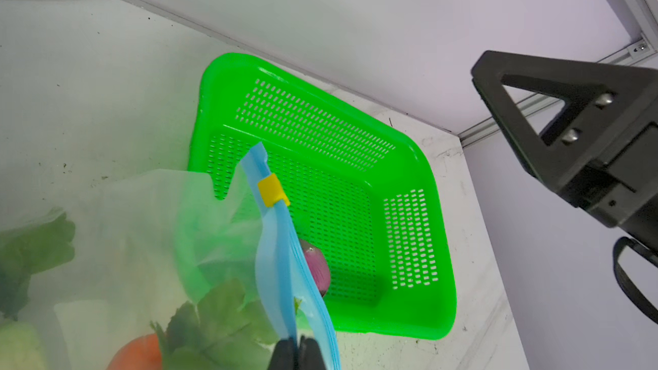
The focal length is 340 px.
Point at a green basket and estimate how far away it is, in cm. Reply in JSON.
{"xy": [352, 172], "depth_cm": 55.3}
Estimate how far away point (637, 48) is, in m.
0.642
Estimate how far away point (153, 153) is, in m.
0.384
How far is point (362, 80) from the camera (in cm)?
65.7
